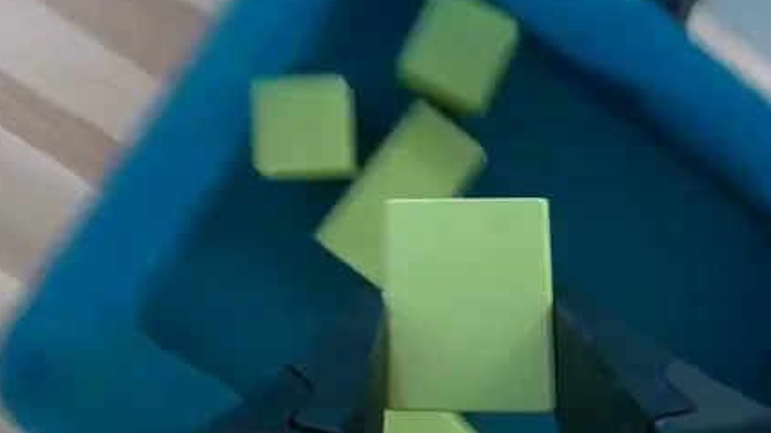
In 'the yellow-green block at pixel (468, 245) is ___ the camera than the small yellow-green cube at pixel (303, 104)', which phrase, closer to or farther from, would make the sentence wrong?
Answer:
farther from
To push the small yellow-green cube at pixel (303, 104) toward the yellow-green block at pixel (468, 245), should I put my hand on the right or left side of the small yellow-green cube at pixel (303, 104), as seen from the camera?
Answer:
left
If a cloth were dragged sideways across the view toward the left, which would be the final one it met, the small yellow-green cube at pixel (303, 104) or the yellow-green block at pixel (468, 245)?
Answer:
the small yellow-green cube
